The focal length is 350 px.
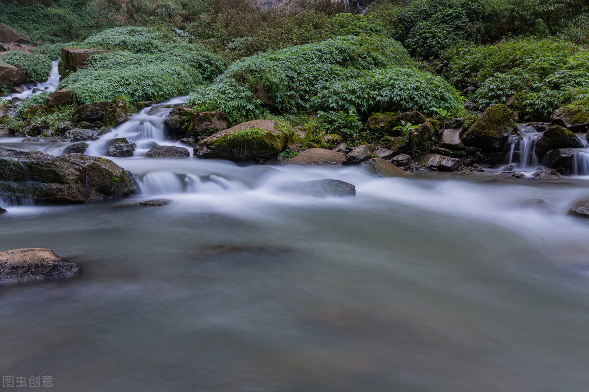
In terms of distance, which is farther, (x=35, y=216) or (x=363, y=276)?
(x=35, y=216)

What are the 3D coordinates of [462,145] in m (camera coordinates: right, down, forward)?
(4.22, -1.27, 8.88)

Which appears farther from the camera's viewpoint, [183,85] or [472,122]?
[183,85]

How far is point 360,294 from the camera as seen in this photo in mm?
3025

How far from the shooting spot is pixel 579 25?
49.9 ft

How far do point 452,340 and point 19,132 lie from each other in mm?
13233

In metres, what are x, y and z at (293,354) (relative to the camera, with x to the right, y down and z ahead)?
(-0.01, 0.97, 2.14)

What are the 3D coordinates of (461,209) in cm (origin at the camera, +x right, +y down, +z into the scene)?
(283, 23, 599)

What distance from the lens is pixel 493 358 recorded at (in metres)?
2.18

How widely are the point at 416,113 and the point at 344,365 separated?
8553 millimetres

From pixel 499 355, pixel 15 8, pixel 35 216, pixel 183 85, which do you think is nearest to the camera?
pixel 499 355

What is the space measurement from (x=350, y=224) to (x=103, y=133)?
833cm

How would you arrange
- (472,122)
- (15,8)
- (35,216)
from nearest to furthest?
(35,216) < (472,122) < (15,8)

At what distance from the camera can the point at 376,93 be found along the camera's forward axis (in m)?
10.4

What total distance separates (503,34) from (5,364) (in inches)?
847

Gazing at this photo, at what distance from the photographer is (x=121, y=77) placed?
12984 mm

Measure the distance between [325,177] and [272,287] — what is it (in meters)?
5.16

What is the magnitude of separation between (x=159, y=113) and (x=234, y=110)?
9.08 ft

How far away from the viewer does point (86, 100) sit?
1205 centimetres

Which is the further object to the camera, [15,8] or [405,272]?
[15,8]

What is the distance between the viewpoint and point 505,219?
538cm

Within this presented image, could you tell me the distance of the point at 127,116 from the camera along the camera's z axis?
1139 centimetres

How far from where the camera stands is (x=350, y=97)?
10.4 metres
